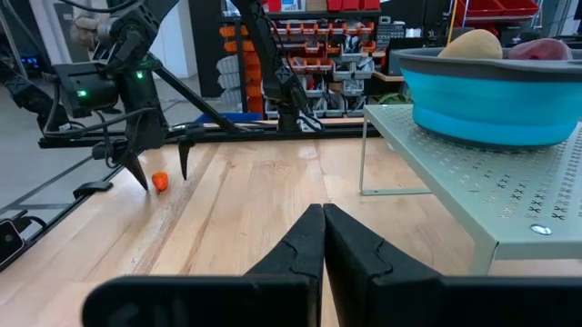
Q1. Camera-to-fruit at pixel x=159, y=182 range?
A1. 20.6 inches.

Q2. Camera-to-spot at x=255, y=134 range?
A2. 29.6 inches.

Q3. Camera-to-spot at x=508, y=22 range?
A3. 173.7 inches.

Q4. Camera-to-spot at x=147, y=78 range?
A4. 18.0 inches.

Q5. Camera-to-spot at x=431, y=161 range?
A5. 9.7 inches.

